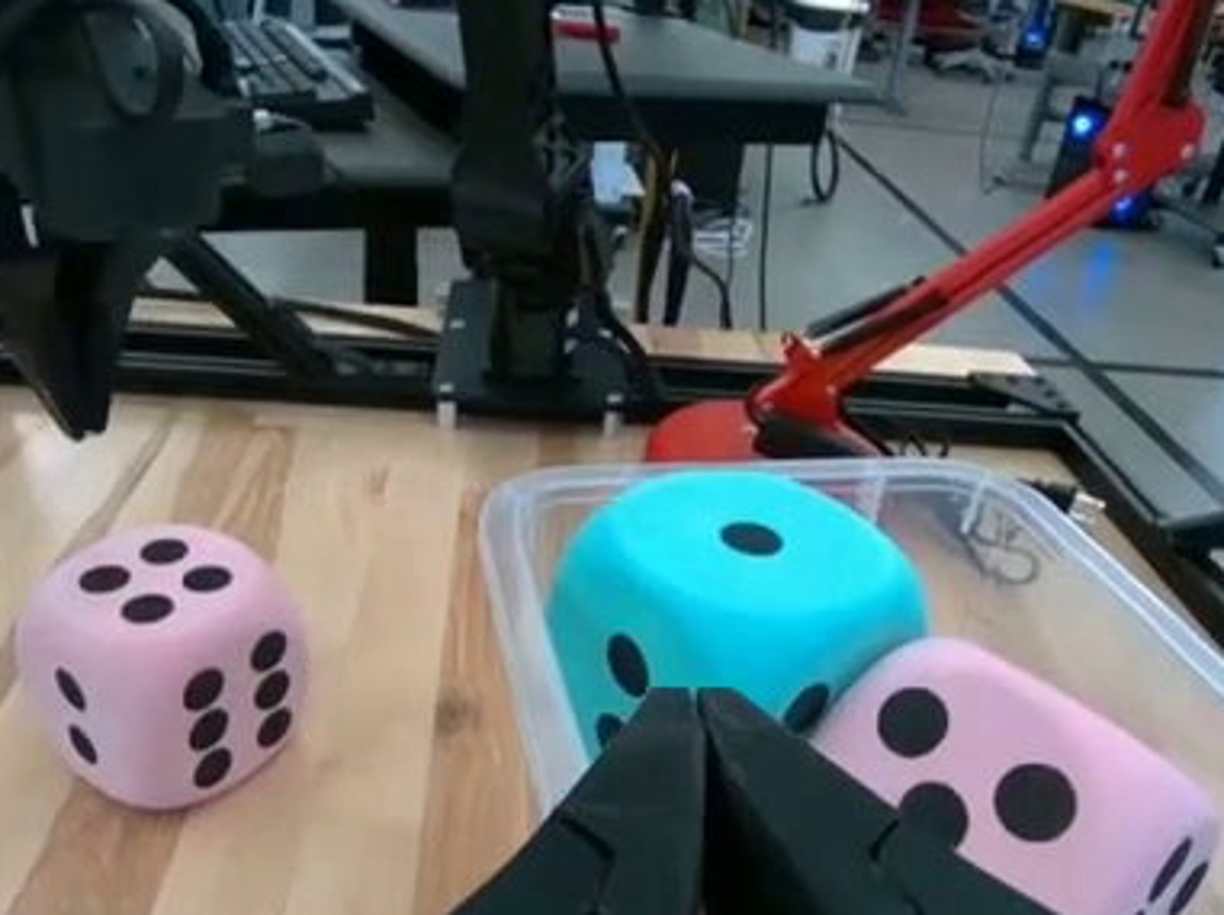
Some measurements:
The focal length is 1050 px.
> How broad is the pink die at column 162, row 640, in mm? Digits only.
97
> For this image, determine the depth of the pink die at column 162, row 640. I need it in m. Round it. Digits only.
0.35
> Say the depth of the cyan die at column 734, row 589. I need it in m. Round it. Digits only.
0.26
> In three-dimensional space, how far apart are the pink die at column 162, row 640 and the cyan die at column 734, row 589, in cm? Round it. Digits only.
20
